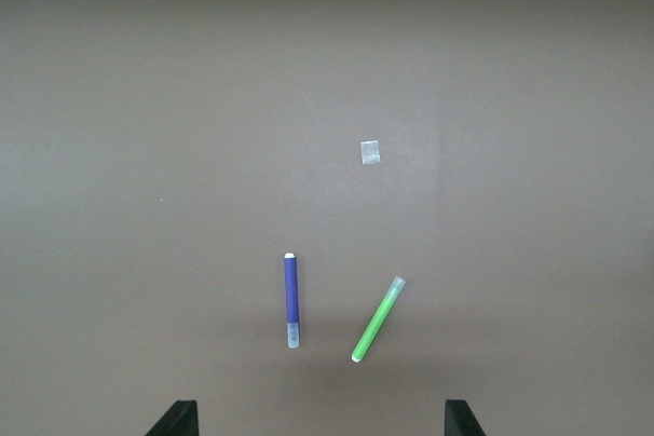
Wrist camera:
The light green pen sits 40.9 centimeters from the gripper's fingertips.
